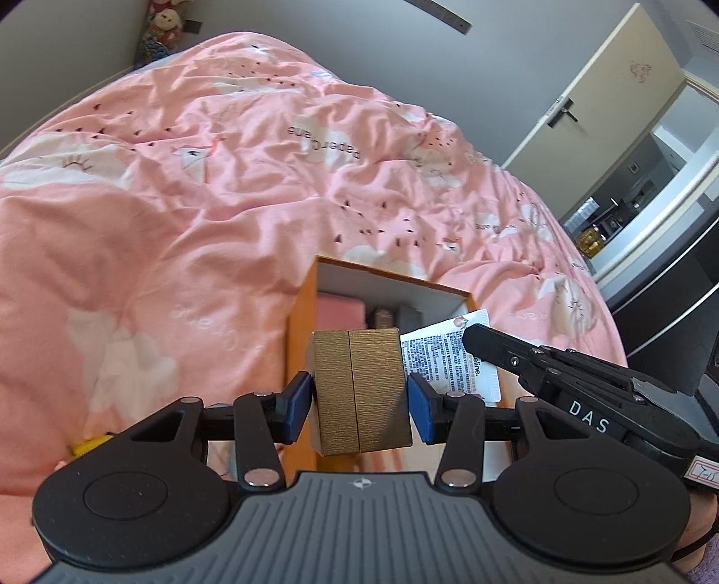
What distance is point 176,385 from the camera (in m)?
0.279

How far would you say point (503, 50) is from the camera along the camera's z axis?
144.6 cm

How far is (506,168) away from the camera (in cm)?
198.1

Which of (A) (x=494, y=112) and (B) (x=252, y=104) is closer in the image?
(B) (x=252, y=104)

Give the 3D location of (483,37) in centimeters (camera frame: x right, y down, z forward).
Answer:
(71.3, -152.3, 141.1)

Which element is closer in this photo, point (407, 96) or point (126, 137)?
point (126, 137)

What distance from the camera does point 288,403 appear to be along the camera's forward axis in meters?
0.103

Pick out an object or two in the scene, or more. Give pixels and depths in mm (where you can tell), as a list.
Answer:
- white tube (450,360): 190 mm
- rumpled pink duvet (225,189): 439 mm
- orange box (300,342)
- door (584,117): 1591 mm
- gold ribbed box (360,382): 136 mm

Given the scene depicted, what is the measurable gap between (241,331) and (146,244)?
0.157 m

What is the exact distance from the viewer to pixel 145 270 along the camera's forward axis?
322 mm

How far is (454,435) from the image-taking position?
75 mm

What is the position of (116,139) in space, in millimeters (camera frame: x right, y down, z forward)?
(-389, -255, 381)

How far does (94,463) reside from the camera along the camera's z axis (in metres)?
0.051

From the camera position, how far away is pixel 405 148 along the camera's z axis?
0.771 m

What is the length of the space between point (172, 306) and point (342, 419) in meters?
0.271

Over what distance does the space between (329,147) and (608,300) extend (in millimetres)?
2047

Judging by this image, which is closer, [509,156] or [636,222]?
[509,156]

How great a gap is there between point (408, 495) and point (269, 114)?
0.677 m
